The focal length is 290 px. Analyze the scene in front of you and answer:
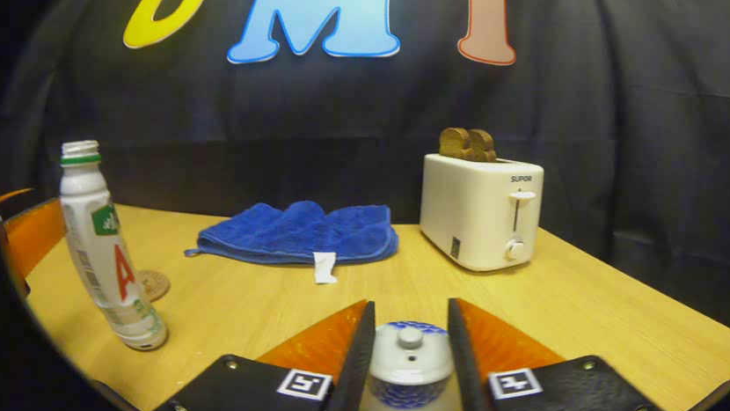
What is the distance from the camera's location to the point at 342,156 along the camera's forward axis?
554 millimetres

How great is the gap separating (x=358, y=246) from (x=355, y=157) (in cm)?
22.7

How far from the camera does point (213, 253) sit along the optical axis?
0.41 meters

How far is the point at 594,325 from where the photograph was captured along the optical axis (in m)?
0.19

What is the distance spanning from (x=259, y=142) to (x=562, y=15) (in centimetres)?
84.2

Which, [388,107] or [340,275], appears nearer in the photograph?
[340,275]

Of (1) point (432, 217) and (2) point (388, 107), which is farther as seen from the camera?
(2) point (388, 107)

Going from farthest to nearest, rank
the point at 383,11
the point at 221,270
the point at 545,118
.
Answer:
the point at 545,118 → the point at 383,11 → the point at 221,270

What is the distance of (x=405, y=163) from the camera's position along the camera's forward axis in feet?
1.85

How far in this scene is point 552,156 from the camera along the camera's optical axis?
0.54m

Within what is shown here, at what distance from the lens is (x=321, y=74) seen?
0.50 metres

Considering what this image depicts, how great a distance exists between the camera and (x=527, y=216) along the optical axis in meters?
0.33

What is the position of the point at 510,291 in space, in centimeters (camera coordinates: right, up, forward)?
(17.3, -12.5, 29.7)

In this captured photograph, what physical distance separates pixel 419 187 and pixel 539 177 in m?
0.28

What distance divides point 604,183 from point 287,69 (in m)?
0.74

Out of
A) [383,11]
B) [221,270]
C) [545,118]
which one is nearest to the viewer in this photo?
[221,270]

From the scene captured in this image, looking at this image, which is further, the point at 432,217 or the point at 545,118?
the point at 545,118

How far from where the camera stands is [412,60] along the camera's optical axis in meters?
0.50

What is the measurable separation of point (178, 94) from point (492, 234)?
2.306ft

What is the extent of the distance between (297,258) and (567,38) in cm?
81.6

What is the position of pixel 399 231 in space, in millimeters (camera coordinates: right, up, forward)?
(68, -60, 555)

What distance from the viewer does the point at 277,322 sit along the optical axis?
0.26 meters

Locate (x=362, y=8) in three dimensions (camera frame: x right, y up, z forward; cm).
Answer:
(-2.3, 46.9, 45.8)
